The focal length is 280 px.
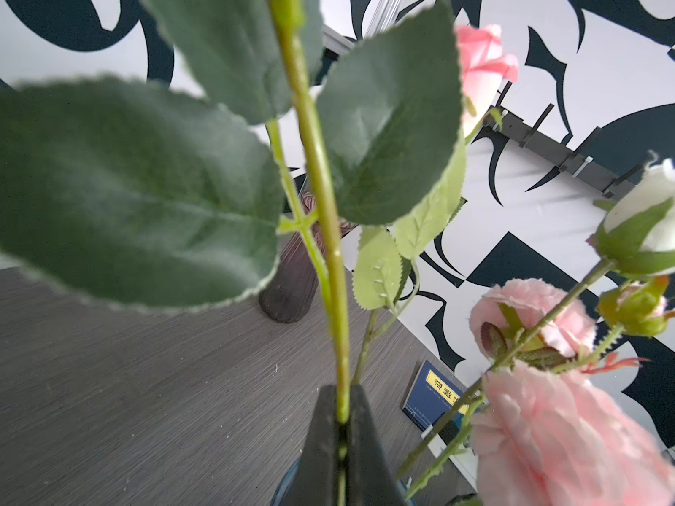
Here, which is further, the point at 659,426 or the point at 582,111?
the point at 659,426

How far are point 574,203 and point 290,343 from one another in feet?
1.86

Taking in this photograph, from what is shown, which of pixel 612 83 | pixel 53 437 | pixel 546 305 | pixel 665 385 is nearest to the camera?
pixel 546 305

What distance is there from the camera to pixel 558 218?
53.2 cm

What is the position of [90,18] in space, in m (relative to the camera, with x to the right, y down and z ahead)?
(-0.286, -0.254, 0.320)

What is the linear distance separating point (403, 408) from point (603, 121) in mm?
576

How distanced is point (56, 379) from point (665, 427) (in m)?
0.93

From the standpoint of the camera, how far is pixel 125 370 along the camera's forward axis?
35.8 centimetres

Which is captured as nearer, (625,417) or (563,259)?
(625,417)

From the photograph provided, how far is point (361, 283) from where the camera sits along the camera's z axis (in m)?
0.15

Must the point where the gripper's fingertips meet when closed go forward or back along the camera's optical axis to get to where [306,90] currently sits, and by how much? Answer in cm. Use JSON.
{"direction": "back", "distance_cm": 4.2}

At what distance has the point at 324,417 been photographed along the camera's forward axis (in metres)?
0.08

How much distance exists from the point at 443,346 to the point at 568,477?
0.65m

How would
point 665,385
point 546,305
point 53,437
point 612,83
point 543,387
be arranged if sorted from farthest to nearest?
point 665,385 > point 612,83 > point 53,437 > point 546,305 > point 543,387

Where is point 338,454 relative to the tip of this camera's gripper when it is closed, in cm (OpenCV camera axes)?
(0.1, -0.3, -2.7)

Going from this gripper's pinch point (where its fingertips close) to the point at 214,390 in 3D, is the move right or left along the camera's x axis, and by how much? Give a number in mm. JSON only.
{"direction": "left", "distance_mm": 165}

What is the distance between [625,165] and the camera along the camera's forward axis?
1.538ft

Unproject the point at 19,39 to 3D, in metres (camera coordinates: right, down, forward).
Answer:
(-0.336, -0.210, 0.294)

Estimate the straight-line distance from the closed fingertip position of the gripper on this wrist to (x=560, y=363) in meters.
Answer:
0.17

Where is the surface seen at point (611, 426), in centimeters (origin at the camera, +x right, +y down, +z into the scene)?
(10.2, 6.1, 10.7)

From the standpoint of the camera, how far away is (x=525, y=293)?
202 millimetres

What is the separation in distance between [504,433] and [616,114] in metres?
0.59

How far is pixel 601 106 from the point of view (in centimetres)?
47.0

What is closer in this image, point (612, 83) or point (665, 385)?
point (612, 83)

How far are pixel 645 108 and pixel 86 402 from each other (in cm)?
86.5

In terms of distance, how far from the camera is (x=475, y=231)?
2.028ft

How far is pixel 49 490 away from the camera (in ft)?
0.87
